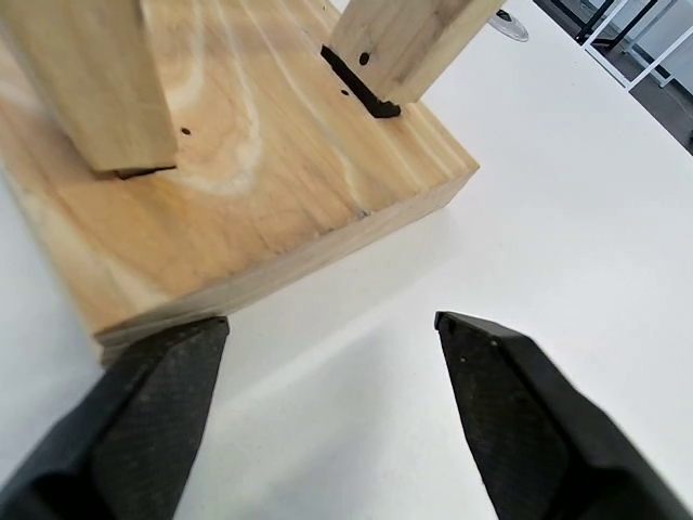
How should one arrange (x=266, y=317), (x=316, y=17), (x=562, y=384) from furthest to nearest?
(x=316, y=17)
(x=266, y=317)
(x=562, y=384)

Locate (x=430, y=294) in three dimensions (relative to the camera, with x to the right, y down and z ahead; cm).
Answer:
(4.0, 0.3, 14.6)

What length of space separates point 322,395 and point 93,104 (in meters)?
0.10

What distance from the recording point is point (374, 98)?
0.15 m

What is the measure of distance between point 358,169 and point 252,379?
84mm

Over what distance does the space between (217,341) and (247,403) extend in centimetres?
2.5

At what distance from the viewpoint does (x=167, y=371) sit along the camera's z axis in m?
0.07

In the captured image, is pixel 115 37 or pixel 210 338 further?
pixel 210 338

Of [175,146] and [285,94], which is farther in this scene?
[285,94]

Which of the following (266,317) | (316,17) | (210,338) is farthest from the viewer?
(316,17)

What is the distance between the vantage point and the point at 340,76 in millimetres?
151

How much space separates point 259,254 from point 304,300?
37mm

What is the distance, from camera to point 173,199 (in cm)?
8.9

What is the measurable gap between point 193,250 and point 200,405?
0.04 m

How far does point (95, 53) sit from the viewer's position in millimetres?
63

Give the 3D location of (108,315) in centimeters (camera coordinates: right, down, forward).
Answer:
(-5.0, 0.6, 7.1)

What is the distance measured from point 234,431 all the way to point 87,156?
0.08 m

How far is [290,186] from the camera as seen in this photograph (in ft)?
0.35

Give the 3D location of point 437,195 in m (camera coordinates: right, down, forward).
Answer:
(0.045, -0.043, 0.152)

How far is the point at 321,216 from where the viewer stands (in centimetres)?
10.5

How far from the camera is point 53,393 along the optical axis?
0.09 metres

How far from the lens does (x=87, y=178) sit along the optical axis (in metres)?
0.08

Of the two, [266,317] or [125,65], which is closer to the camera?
[125,65]
